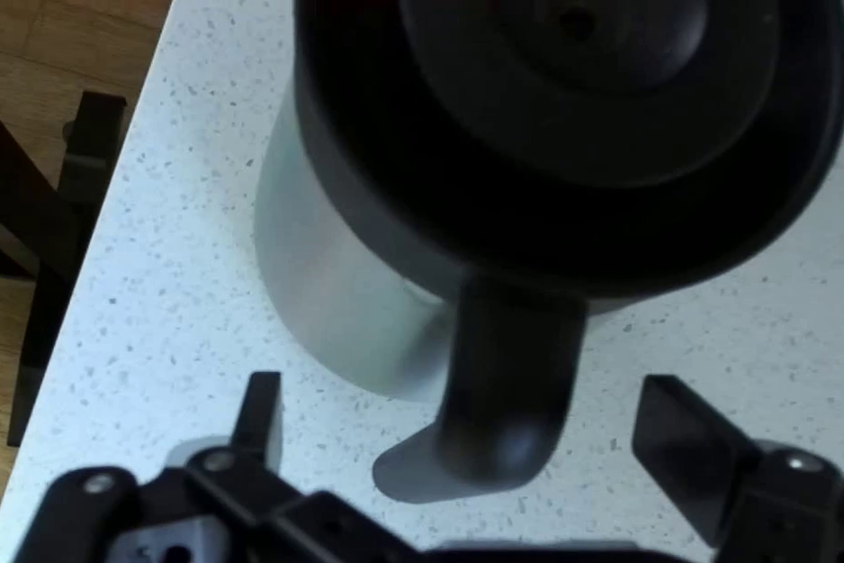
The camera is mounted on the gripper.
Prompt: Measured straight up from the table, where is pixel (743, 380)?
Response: 0 mm

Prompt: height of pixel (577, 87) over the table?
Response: 179 mm

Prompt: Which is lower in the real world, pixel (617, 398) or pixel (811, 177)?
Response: pixel (617, 398)

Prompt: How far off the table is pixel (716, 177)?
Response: 174 mm

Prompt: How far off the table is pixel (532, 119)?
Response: 179 mm

